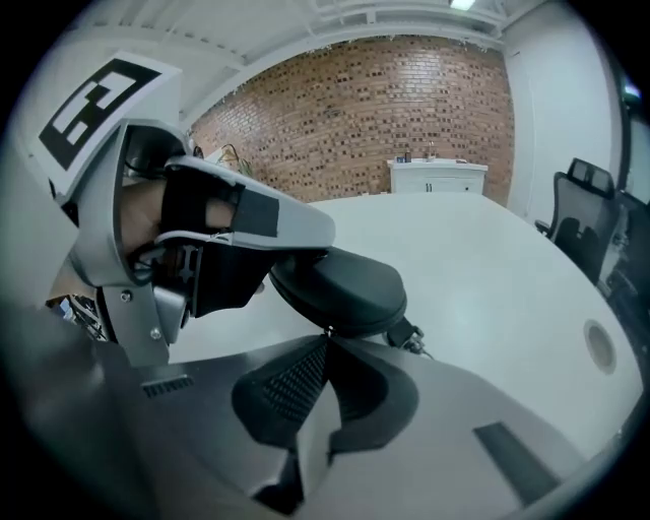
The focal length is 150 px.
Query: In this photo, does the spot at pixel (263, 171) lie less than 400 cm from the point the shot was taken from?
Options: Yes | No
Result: Yes
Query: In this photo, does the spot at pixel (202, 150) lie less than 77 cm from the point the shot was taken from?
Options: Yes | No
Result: No
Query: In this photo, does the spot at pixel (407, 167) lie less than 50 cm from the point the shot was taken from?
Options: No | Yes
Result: No
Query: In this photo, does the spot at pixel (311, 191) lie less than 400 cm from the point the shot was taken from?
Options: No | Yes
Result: Yes
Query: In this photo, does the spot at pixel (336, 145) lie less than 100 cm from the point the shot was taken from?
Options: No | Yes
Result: No
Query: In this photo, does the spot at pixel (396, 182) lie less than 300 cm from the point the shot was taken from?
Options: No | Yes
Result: Yes
